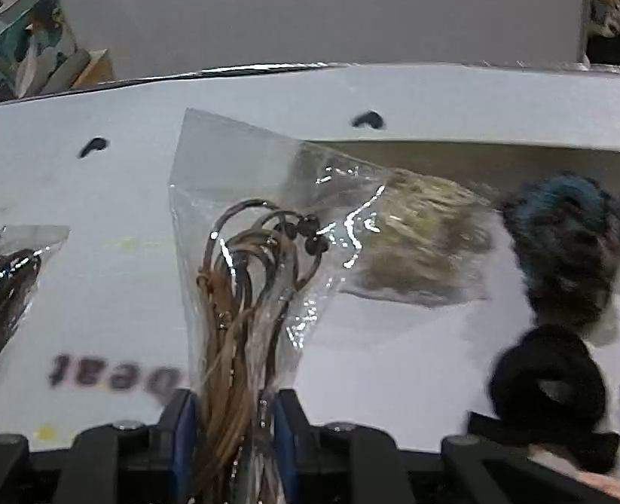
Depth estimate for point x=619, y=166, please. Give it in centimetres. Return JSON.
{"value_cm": 34.1}
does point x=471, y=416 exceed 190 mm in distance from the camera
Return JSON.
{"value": true}
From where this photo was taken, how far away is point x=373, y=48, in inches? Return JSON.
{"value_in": 45.2}
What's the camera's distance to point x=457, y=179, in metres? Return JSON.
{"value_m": 0.376}
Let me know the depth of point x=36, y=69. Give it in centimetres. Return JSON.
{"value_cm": 105.6}
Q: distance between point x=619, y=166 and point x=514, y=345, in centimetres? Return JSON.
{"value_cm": 16.4}
